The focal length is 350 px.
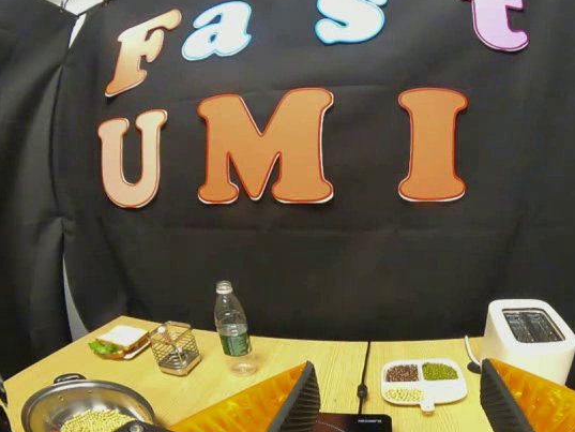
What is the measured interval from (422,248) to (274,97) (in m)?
0.540

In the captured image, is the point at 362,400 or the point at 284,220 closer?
the point at 362,400

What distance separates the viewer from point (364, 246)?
29.94 inches

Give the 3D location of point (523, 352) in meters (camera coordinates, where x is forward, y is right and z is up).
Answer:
(0.333, 0.291, -0.209)

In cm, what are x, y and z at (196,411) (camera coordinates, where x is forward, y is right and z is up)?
(49.7, -19.4, -37.6)

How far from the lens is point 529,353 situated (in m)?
0.327

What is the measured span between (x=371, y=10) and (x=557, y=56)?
511 millimetres

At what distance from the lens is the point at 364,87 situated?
2.393ft

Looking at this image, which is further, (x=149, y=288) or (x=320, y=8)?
(x=149, y=288)

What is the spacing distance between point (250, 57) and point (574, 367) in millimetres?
1337

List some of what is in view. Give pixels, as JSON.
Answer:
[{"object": "pot", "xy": [81, 418]}, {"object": "cable", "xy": [363, 370]}]

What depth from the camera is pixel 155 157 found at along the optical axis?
2.845 ft

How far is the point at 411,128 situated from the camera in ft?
2.323

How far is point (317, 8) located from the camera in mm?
745

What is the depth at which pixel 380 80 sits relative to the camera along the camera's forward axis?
71.8 centimetres

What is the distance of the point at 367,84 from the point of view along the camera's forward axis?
72.7cm

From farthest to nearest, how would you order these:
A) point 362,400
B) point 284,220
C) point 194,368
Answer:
point 284,220, point 194,368, point 362,400

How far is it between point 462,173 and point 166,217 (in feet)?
2.493
